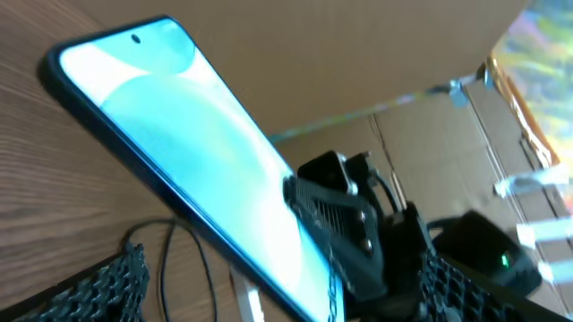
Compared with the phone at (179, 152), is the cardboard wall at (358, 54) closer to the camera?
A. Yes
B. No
B
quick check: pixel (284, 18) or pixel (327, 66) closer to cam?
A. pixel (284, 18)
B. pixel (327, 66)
A
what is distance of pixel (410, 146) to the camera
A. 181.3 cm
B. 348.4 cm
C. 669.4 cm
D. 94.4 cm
D
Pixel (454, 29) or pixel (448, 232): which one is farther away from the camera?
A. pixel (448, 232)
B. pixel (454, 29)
B
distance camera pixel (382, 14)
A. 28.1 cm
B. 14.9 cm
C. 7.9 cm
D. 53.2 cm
D
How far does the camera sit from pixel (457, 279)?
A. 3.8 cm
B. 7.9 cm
B
